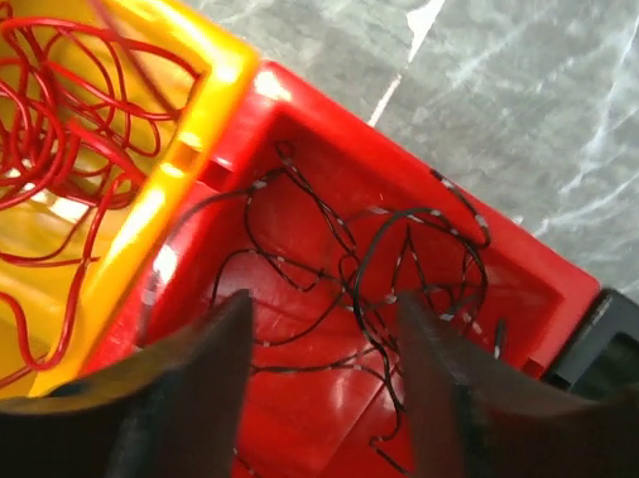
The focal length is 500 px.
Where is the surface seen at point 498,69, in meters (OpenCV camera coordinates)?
(0.076, -0.072, 0.208)

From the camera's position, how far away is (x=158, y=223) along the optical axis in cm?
14.2

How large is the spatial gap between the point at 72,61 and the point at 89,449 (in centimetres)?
18.7

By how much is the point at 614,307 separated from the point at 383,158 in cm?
8.4

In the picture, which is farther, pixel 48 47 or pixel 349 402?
pixel 349 402

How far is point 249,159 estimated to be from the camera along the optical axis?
0.459ft

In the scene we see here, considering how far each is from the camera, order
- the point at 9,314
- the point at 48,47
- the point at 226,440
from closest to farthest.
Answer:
the point at 226,440
the point at 48,47
the point at 9,314

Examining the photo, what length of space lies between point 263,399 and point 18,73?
0.17 metres

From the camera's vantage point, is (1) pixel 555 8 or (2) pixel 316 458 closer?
(1) pixel 555 8

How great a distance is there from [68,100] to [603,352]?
218mm

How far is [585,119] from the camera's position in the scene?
0.21 meters

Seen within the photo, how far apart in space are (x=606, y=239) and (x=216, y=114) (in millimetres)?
186

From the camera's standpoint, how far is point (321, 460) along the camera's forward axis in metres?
0.24

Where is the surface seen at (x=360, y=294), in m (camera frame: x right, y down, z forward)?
(0.018, 0.025, 0.221)

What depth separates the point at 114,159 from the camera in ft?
0.62

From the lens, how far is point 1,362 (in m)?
0.20

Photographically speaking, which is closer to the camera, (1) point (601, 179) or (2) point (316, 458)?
(1) point (601, 179)

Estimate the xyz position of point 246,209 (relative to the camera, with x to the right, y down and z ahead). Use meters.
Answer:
(-0.030, -0.012, 0.212)

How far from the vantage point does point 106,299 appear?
0.15 metres

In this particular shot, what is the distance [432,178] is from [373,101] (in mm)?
83

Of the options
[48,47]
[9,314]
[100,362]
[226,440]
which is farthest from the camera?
[9,314]

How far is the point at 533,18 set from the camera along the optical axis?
204 mm

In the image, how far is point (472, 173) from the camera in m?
0.22
